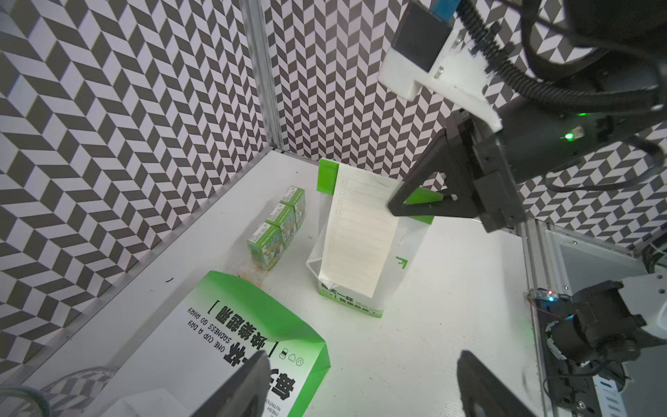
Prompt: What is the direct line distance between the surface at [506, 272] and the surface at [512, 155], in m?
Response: 0.419 m

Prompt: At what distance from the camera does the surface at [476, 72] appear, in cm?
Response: 15.3 cm

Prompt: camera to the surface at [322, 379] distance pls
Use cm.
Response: 33.5 cm

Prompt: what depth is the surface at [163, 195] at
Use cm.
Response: 42.3 cm

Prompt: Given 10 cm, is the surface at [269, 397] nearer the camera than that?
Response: no

